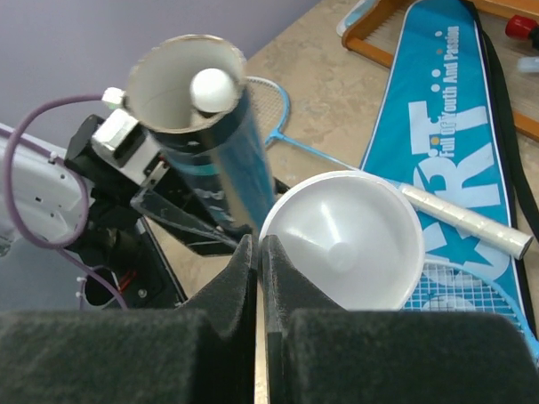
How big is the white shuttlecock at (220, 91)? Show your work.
Actual span ≈ 2.7 cm
Opposite edges: (190, 91), (237, 91)
Span in the image = 237 − 190 = 47 px
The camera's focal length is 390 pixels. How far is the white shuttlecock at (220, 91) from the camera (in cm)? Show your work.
Depth = focal length × actual span / span in the image = 390 × 2.7 / 47 = 22.4 cm
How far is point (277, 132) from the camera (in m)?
0.687
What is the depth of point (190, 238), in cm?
37.9
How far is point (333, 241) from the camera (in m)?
0.158
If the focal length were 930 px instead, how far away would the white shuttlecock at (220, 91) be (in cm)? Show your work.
Depth = focal length × actual span / span in the image = 930 × 2.7 / 47 = 53.4 cm
